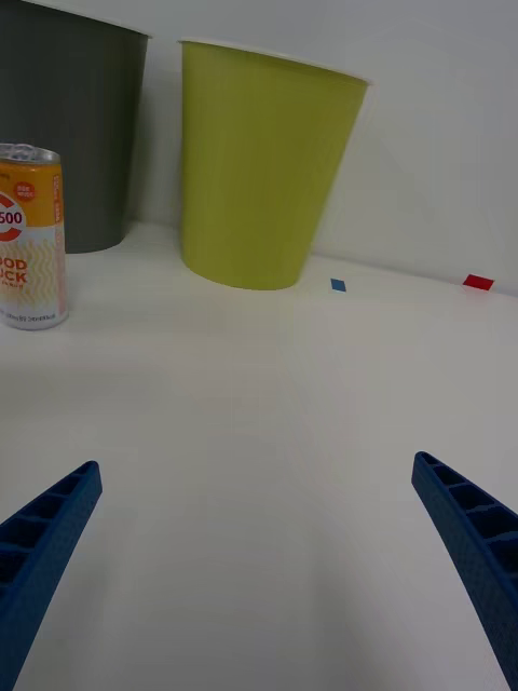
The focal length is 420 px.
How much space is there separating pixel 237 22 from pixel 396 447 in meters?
0.51

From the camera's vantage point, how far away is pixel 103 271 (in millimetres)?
469

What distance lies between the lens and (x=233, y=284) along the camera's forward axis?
0.49 meters

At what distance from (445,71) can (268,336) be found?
41.0 centimetres

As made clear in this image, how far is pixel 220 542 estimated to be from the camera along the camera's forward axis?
0.730 feet

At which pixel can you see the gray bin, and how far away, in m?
(67,130), 0.415 m

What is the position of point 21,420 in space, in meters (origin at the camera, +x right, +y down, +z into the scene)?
(-0.150, 0.047, 0.266)

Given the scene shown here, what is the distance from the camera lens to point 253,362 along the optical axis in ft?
1.22

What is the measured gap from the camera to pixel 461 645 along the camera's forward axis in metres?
0.20

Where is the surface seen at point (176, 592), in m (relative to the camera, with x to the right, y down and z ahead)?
(-0.038, 0.115, 0.197)

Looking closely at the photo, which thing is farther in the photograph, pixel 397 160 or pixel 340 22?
pixel 397 160

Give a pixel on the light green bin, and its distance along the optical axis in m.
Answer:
(264, 167), 0.418 m

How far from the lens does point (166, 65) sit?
20.64 inches

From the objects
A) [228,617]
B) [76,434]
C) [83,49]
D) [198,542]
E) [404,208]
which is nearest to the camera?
[228,617]

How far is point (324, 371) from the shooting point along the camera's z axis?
381 millimetres

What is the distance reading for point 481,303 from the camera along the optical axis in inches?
24.24

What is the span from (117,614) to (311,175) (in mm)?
406

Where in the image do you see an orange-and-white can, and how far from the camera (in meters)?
(29, 238), 0.304 meters

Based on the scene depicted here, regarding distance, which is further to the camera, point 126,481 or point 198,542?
point 126,481

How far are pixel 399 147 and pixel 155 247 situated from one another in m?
0.35
